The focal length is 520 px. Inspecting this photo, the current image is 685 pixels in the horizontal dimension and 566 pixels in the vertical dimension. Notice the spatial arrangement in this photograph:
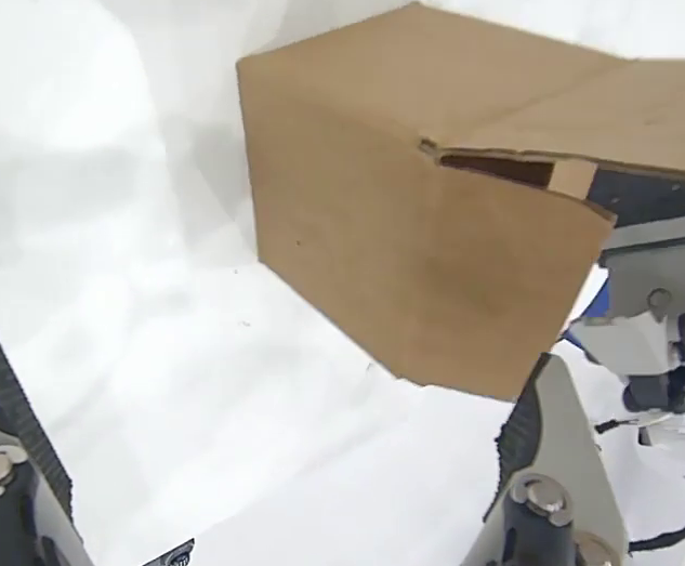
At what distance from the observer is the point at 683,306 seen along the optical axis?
0.220 metres

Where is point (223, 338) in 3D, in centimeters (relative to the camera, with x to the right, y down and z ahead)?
(-5.1, 2.4, 22.0)

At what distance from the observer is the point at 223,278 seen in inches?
7.96

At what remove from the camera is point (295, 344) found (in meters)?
0.260

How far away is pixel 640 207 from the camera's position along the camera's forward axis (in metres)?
0.223

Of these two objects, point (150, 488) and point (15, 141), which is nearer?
point (15, 141)

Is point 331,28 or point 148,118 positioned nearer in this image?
point 148,118

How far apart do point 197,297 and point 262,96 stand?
7.9cm

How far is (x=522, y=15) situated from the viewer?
0.245m

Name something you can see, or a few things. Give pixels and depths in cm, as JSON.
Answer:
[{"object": "carton", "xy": [417, 263], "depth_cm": 14.3}]

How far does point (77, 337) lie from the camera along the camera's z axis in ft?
0.553

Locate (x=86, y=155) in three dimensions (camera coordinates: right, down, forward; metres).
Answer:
(-0.072, -0.037, 0.141)

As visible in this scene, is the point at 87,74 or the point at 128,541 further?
the point at 128,541

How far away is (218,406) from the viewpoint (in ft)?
0.797

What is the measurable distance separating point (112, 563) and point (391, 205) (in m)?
0.245

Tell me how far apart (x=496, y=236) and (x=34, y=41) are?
120mm

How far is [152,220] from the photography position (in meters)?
0.167

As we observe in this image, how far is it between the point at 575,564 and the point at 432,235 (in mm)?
79
